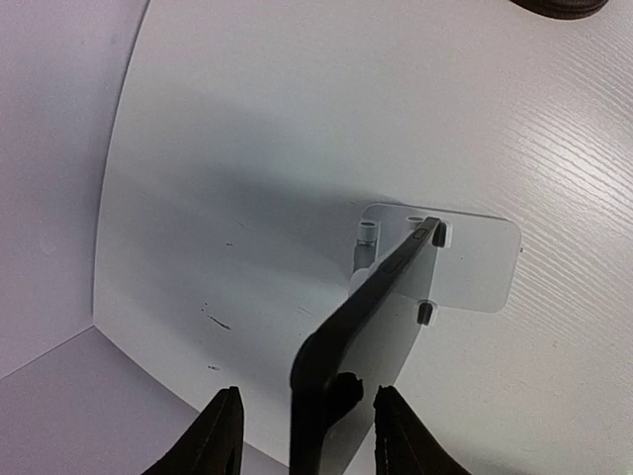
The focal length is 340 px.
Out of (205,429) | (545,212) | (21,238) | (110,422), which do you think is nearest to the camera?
(205,429)

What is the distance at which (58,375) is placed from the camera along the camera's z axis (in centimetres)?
33.2

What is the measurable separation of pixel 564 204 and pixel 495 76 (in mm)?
96

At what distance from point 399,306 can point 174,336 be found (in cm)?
29.8

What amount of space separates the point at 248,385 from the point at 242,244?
15.1 centimetres

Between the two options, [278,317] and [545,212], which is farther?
[278,317]

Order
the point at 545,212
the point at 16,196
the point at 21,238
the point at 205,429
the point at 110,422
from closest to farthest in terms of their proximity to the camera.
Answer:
the point at 205,429 → the point at 545,212 → the point at 16,196 → the point at 21,238 → the point at 110,422

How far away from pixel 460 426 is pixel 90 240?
45.4 centimetres

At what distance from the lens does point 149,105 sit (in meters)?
0.274

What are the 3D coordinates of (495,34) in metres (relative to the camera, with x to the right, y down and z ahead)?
(0.122, -0.128, 0.169)

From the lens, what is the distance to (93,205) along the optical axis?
1.128 ft

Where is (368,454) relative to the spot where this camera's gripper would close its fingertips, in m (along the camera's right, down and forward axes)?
(0.063, 0.173, 0.194)

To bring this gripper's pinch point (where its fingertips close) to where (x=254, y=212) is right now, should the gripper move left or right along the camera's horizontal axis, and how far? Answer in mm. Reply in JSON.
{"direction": "left", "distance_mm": 41}

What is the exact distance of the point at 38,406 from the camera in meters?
0.279

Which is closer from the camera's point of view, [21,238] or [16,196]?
[16,196]

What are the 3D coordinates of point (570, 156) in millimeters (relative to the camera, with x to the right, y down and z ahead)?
(173, -49, 170)

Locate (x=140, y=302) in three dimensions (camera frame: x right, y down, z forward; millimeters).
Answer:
(-188, 80, 345)

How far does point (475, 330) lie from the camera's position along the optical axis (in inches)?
8.74

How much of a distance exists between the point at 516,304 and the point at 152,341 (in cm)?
37.3

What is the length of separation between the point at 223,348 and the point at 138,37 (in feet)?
1.051

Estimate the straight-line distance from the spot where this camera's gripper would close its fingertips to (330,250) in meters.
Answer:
0.160

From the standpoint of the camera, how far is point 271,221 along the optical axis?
0.258 meters

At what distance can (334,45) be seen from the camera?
0.682ft

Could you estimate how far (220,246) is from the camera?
282 mm

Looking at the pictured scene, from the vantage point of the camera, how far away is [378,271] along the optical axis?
109 millimetres

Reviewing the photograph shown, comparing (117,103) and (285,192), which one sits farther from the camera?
(117,103)

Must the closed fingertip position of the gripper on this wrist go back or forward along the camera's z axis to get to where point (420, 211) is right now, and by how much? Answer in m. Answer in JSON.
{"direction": "forward", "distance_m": 0.121}
